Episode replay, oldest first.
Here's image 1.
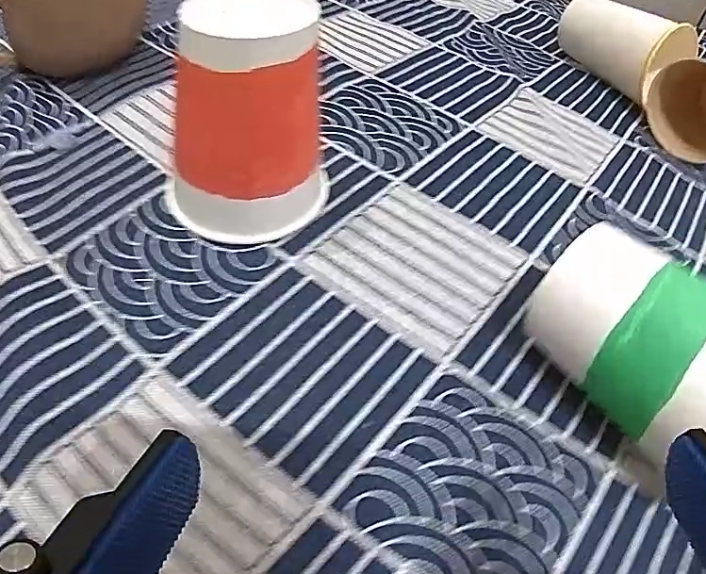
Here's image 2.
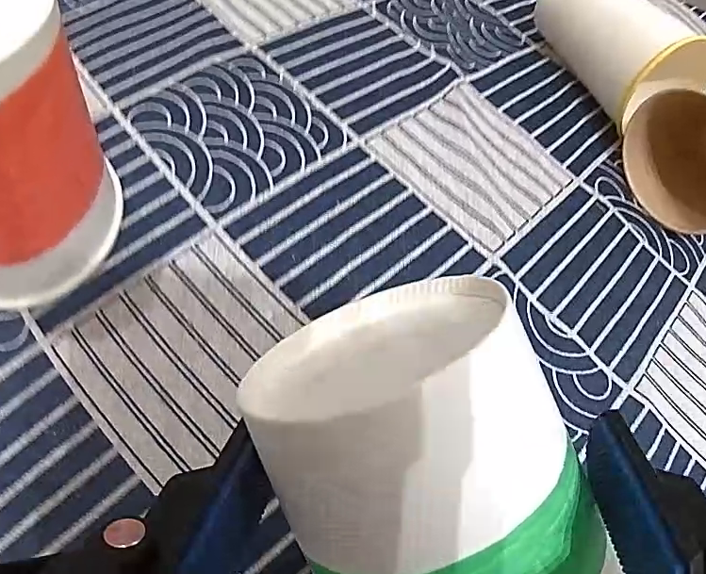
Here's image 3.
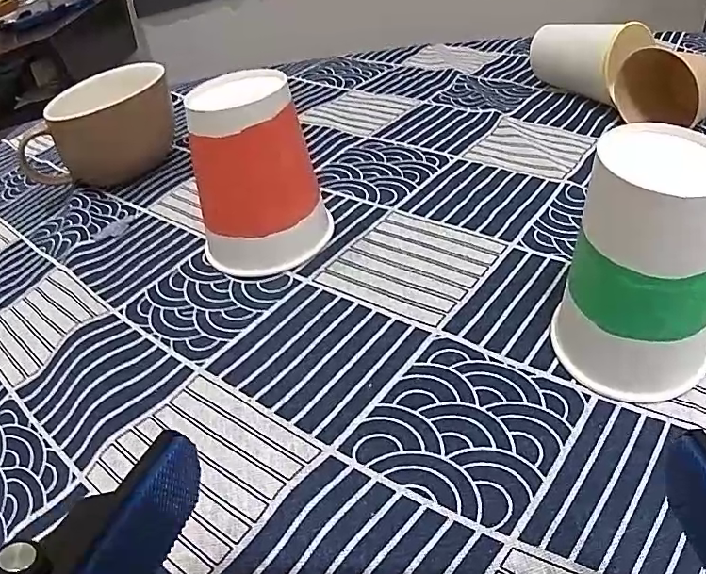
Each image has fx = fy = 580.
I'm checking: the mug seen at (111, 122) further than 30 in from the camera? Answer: No
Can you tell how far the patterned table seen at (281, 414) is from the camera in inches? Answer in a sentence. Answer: The patterned table seen at (281, 414) is at a depth of 9.1 in.
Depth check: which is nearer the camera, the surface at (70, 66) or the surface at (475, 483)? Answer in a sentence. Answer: Between the surface at (70, 66) and the surface at (475, 483), the lens is nearest to the surface at (475, 483).
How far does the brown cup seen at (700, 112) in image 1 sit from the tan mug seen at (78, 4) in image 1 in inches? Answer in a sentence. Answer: The straight-line distance between the tan mug seen at (78, 4) in image 1 and the brown cup seen at (700, 112) in image 1 is 15.8 in.
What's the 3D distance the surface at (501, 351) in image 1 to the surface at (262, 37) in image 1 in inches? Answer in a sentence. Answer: distance from the surface at (501, 351) in image 1 to the surface at (262, 37) in image 1 is roughly 5.8 in
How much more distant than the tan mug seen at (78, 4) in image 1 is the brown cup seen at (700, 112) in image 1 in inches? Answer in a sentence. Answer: The front-to-back separation from the tan mug seen at (78, 4) in image 1 back to the brown cup seen at (700, 112) in image 1 is 2.7 in.
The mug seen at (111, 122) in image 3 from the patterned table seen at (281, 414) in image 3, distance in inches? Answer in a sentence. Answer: The direct distance between the mug seen at (111, 122) in image 3 and the patterned table seen at (281, 414) in image 3 works out to 10.0 in.
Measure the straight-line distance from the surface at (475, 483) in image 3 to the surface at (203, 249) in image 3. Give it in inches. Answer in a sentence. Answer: The direct distance between the surface at (475, 483) in image 3 and the surface at (203, 249) in image 3 works out to 8.2 in.
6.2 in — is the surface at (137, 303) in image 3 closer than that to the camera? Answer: No
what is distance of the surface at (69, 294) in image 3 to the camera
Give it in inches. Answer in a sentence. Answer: Seen from the camera, the surface at (69, 294) in image 3 lies at a depth of 12.2 in.
